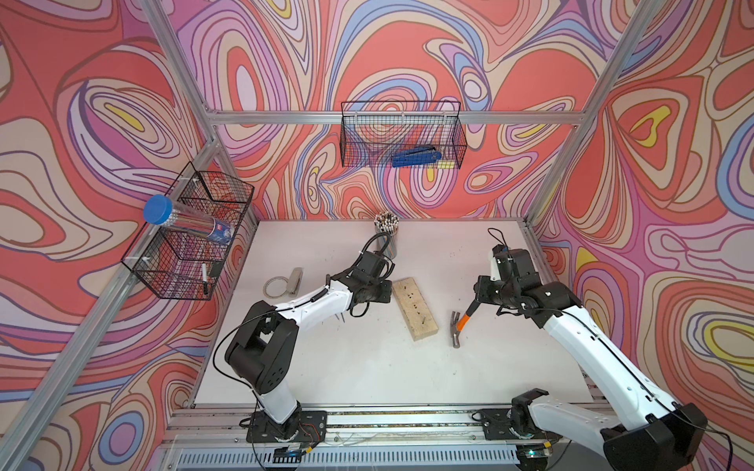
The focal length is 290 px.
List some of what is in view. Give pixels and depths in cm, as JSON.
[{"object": "clear bottle blue cap", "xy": [159, 209], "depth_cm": 63.0}]
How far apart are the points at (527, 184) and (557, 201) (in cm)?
12.6
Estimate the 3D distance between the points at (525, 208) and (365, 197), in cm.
68.5
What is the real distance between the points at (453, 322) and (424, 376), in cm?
18.6
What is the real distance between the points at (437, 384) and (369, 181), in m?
0.748
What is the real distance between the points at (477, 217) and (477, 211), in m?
0.032
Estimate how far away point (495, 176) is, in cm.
111.8
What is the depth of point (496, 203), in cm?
122.0
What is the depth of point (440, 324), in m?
0.923
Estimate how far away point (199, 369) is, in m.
0.887
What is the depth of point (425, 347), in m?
0.892
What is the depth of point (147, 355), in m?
0.689
